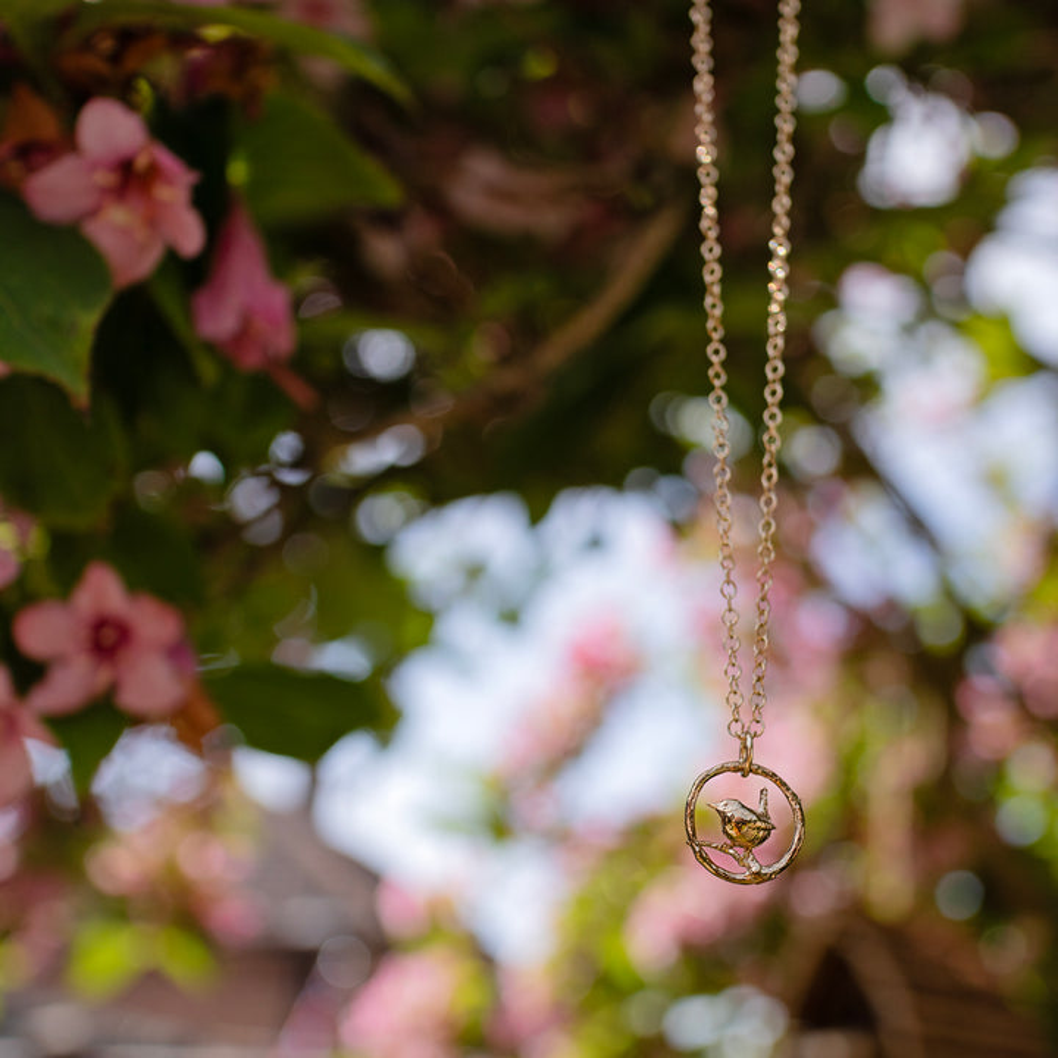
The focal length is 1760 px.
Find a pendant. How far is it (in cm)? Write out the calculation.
Position in the image: (742, 825)
Endpoints: (744, 744), (751, 883)
Apparent span = √((751 − 744)² + (883 − 744)²) = 139 px
Actual span ≈ 2.2 cm
Distance = focal length × actual span / apparent span = 1760 × 2.2 / 139 = 27.9 cm
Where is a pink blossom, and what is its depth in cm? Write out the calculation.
Position in the image: (119, 193)
Endpoints: (75, 130), (181, 256)
Apparent span = √((181 − 75)² + (256 − 130)²) = 165 px
Actual span ≈ 2.4 cm
Distance = focal length × actual span / apparent span = 1760 × 2.4 / 165 = 25.6 cm
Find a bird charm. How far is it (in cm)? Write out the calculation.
Position in the image: (744, 829)
Endpoints: (739, 801), (751, 873)
Apparent span = √((751 − 739)² + (873 − 801)²) = 73 px
Actual span ≈ 1.2 cm
Distance = focal length × actual span / apparent span = 1760 × 1.2 / 73 = 28.9 cm
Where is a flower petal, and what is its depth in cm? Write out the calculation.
Position in the image: (124, 244)
Endpoints: (97, 213), (150, 272)
Apparent span = √((150 − 97)² + (272 − 213)²) = 79 px
Actual span ≈ 1.2 cm
Distance = focal length × actual span / apparent span = 1760 × 1.2 / 79 = 26.7 cm
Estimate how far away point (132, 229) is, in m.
0.260
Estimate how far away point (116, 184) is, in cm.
25.9
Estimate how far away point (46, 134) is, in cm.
25.9
